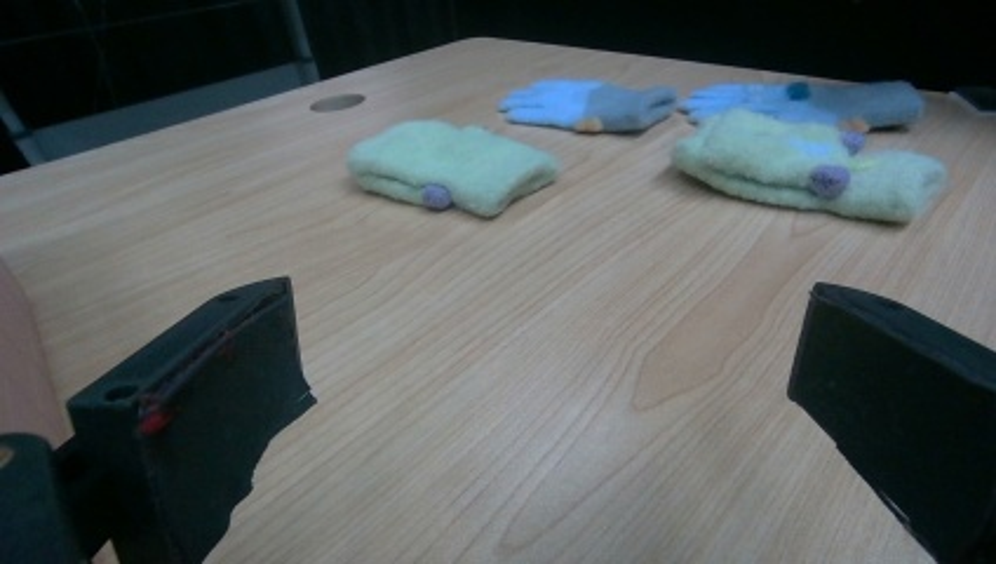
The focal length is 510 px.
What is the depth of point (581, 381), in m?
0.171
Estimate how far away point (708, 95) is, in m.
0.367
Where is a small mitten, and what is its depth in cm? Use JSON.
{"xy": [438, 165], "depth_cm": 28.0}
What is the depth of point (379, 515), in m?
0.138
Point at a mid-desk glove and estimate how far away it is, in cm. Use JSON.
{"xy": [586, 106], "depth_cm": 35.7}
